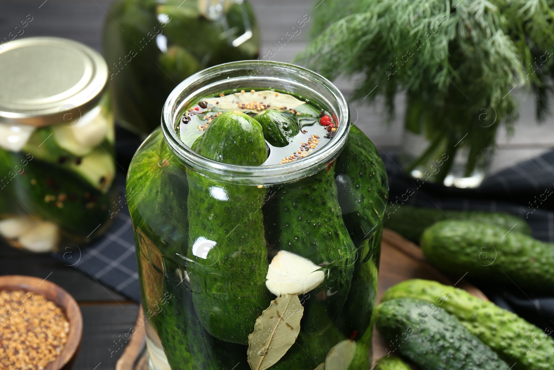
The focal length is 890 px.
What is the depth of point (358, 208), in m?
0.41
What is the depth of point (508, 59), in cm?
54.1
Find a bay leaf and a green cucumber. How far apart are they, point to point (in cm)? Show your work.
Bay leaf: pixel (257, 97), depth ≈ 43.5 cm
Green cucumber: pixel (229, 233), depth ≈ 38.6 cm
Gap across the image ≈ 6.5 cm
Depth gap = 43.5 − 38.6 = 4.9 cm
Total distance = √(gap across the image² + depth gap²) = √(6.5² + 4.9²) = 8.1 cm
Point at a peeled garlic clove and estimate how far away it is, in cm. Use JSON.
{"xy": [292, 274], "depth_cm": 38.8}
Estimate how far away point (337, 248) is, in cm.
39.7
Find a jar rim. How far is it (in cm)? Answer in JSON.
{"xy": [257, 77], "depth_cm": 43.8}
